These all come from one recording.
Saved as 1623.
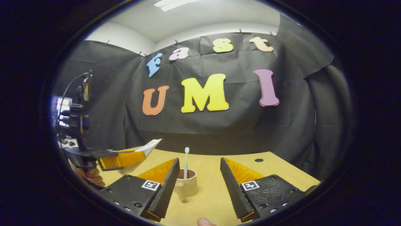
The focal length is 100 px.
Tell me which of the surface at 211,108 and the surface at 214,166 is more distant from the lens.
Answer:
surface at 211,108
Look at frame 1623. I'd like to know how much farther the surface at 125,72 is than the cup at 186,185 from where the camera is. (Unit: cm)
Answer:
76
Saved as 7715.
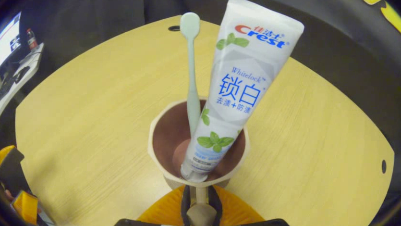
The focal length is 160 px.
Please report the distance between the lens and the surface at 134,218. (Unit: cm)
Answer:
16
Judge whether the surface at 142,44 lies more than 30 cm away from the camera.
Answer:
yes
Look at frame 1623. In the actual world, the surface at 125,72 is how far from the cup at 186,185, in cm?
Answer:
156
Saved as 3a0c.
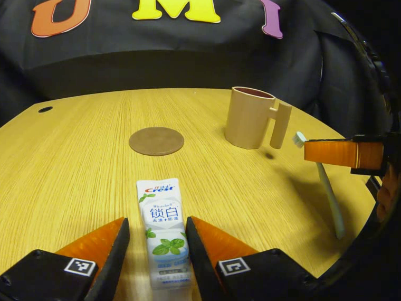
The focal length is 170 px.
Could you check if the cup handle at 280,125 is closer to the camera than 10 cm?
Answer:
no
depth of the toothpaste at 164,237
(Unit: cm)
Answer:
12
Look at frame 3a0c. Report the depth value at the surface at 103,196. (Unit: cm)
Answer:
16
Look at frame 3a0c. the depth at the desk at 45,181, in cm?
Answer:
15
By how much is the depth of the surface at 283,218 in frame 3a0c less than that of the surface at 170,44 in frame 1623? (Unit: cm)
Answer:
94
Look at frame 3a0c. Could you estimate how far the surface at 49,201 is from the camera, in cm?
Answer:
13
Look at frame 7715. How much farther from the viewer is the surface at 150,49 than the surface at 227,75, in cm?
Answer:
32
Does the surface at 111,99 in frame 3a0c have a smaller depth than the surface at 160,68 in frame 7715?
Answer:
no
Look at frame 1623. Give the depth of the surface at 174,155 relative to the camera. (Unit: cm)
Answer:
66
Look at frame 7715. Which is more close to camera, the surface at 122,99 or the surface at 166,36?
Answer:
surface at 122,99
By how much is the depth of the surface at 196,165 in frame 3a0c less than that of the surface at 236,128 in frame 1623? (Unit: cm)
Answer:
37
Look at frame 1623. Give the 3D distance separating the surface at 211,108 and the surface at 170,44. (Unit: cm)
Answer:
138
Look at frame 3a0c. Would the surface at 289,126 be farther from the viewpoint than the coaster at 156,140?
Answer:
yes
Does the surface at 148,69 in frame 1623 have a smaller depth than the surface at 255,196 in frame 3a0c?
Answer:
no
